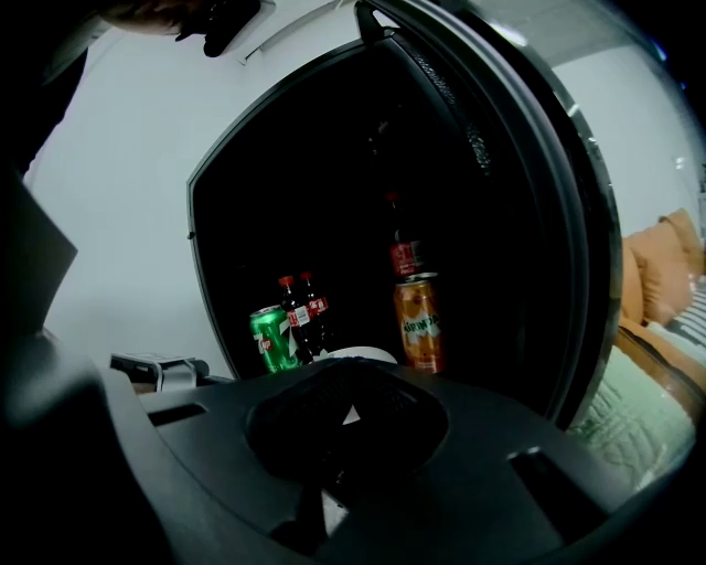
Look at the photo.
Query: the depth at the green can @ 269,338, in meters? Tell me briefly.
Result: From where the picture was taken, the green can @ 269,338 is about 0.218 meters away.
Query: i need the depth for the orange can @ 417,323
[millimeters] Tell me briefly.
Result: In camera coordinates, the orange can @ 417,323 has a depth of 158 millimeters.
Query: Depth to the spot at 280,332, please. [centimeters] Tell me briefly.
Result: The estimated depth of the spot at 280,332 from the camera is 22.6 centimeters.
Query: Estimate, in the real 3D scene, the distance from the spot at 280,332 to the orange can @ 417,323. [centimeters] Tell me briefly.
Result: From the spot at 280,332 to the orange can @ 417,323 it is 18.7 centimeters.
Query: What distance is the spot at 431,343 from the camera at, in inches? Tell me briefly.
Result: The spot at 431,343 lies at roughly 6.1 inches from the camera.
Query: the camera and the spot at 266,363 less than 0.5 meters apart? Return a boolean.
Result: True
